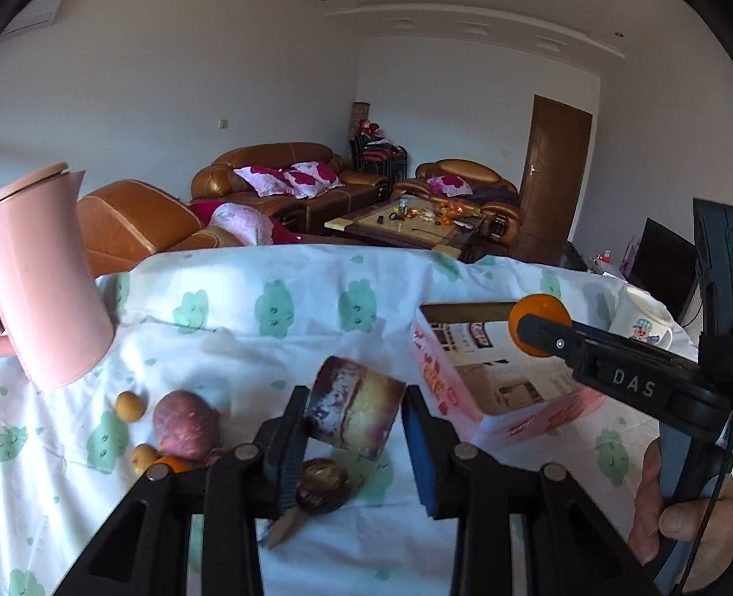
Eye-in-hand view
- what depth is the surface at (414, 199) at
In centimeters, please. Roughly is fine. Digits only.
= 249
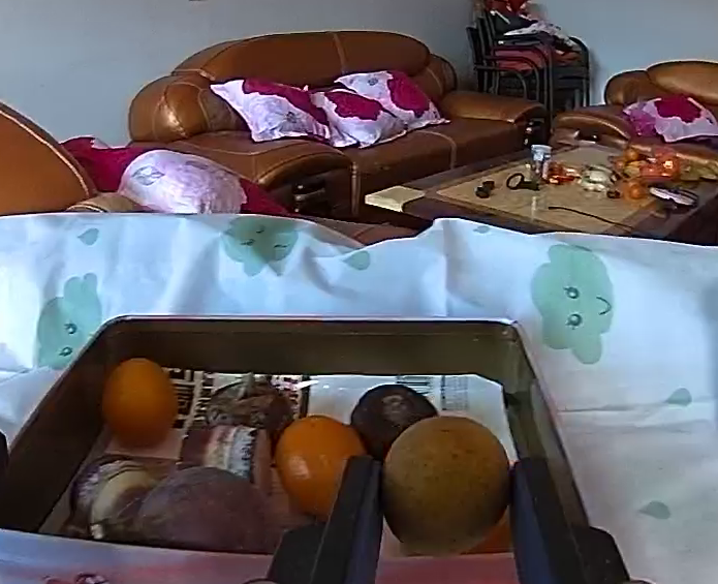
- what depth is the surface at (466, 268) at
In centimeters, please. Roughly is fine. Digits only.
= 33
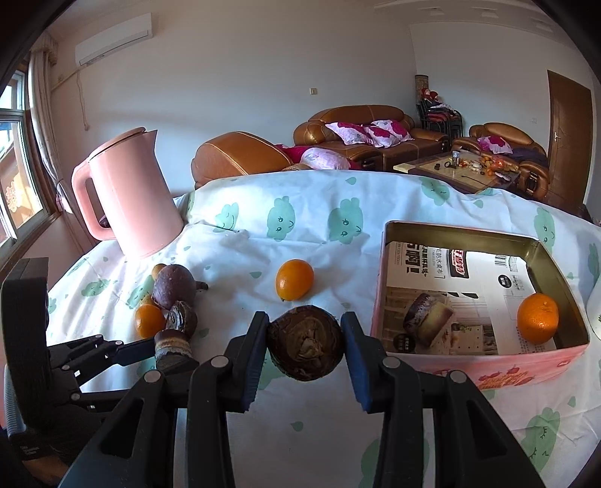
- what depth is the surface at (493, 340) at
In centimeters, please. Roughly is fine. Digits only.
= 14
